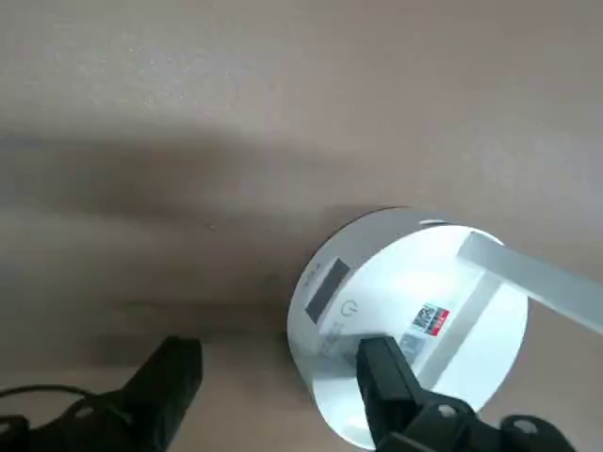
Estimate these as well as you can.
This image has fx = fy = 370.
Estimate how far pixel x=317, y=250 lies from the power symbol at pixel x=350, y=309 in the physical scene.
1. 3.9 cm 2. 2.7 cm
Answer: 1
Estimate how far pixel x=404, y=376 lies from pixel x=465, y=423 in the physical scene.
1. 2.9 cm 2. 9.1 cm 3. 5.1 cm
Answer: 1
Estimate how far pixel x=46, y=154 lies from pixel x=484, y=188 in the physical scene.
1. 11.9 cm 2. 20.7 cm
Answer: 2
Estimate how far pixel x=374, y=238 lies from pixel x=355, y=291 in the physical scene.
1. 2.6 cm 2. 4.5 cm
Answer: 1
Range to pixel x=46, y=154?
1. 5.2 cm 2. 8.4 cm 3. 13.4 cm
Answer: 3
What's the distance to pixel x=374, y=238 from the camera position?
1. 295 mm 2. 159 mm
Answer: 2
